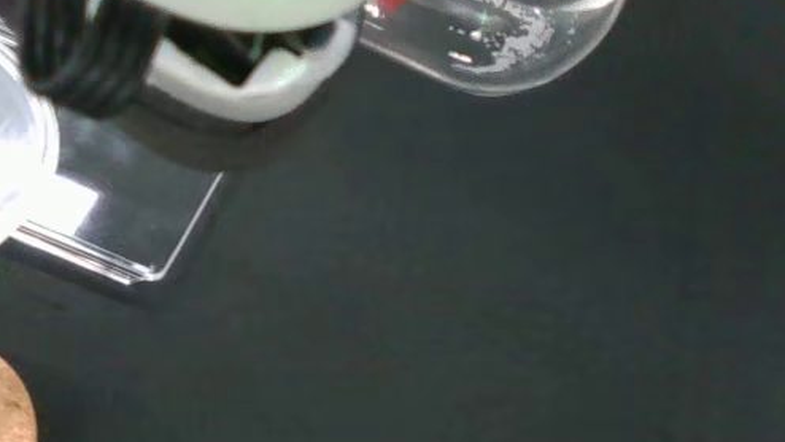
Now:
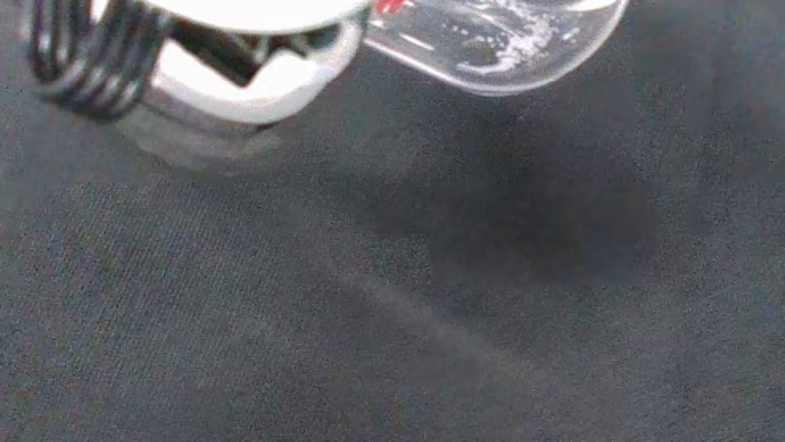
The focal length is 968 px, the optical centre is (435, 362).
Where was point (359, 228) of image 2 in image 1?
[550, 419]
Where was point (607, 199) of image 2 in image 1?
[639, 417]
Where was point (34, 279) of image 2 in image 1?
[438, 427]
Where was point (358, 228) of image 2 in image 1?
[549, 419]
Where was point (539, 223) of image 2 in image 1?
[615, 424]
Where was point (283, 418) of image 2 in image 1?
out of view
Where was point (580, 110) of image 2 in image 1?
[627, 379]
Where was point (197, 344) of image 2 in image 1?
out of view
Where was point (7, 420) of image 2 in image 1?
out of view
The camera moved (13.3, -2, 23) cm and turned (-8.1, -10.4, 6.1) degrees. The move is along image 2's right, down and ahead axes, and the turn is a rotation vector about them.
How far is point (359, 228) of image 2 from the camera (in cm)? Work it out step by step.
In image 1: (550, 419)
Lens distortion: small
Corrected for the turn = (550, 419) rotated by (8.1, 10.4, -6.1) degrees = (733, 259)
Disparity in x = 733 - 359 = 374 px
Pixels from centre = 733 - 435 = 298 px
Depth = (focal length · move right - pixels from centre · move ahead) / disparity = (968 · 13.3 - 298 · 23) / 374 = (12874.4 - 6854) / 374 = 6020.4 / 374 = 16.1 cm
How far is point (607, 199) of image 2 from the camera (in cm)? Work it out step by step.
In image 1: (639, 417)
Lens distortion: small
Corrected for the turn = (639, 417) rotated by (8.1, 10.4, -6.1) degrees = (831, 246)
Disparity in x = 831 - 607 = 224 px
Pixels from centre = 831 - 435 = 396 px
Depth = (focal length · move right - pixels from centre · move ahead) / disparity = (968 · 13.3 - 396 · 23) / 224 = (12874.4 - 9108) / 224 = 3766.4 / 224 = 16.8 cm
